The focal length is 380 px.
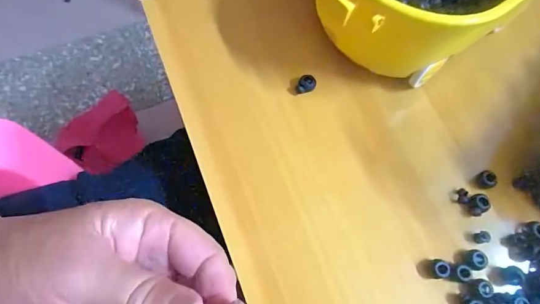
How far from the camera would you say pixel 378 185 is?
0.337 m

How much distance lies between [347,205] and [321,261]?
54 millimetres

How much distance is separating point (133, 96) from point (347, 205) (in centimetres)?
74.9

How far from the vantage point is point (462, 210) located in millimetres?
323

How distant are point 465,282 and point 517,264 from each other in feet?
0.150

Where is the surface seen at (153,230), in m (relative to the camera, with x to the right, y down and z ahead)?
(-0.057, 0.038, 0.185)

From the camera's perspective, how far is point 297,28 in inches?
13.76

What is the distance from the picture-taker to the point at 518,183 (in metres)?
0.327

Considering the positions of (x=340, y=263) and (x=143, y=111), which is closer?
(x=340, y=263)

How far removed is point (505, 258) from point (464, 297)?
0.049 metres

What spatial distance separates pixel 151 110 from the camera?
94.0 centimetres

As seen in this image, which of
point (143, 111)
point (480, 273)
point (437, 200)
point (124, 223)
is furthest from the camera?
point (143, 111)

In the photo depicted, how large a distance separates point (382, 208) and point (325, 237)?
5.5 cm

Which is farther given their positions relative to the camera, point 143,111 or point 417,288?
point 143,111

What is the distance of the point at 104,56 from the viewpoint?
989 mm

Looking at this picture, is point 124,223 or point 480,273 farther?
point 480,273

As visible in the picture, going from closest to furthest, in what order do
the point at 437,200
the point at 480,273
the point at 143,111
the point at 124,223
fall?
1. the point at 124,223
2. the point at 480,273
3. the point at 437,200
4. the point at 143,111

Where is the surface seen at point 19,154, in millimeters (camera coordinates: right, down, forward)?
(-239, 2, 361)

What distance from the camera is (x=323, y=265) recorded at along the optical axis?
0.326m

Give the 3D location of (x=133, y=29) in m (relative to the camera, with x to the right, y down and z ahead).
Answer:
(-0.380, -0.341, 1.054)

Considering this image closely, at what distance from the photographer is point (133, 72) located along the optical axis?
3.188 ft

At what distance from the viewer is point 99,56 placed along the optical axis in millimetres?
988

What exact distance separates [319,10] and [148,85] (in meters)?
0.719
